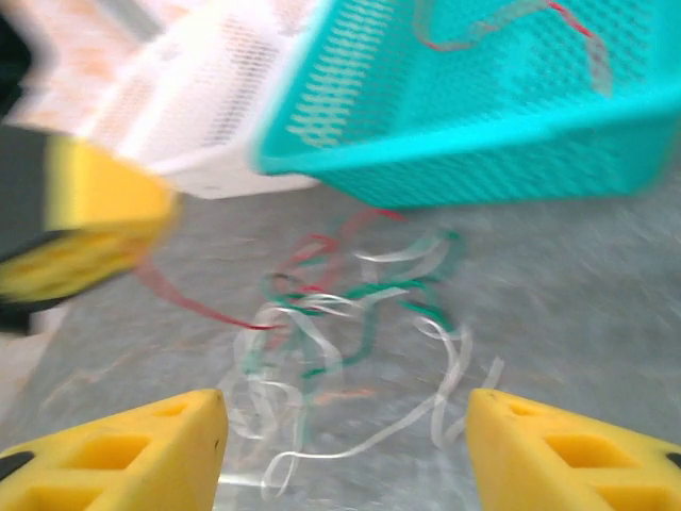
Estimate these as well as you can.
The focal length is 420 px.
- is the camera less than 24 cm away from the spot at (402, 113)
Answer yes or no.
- No.
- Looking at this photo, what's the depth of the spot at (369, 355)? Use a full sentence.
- Looking through the camera, the spot at (369, 355) is about 28.2 cm away.
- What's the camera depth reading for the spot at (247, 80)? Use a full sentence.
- In camera coordinates, the spot at (247, 80) has a depth of 58.0 cm.
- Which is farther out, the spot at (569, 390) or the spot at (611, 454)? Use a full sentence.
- Seen from the camera, of the spot at (569, 390) and the spot at (611, 454) the further one is the spot at (569, 390).
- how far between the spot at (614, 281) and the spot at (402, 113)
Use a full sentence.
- The 3D distance between the spot at (614, 281) and the spot at (402, 113) comes to 23.0 cm.
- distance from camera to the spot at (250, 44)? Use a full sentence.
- Relative to the camera, the spot at (250, 44) sits at a depth of 58.8 cm.
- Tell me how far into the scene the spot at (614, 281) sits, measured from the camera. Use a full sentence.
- The depth of the spot at (614, 281) is 21.7 cm.
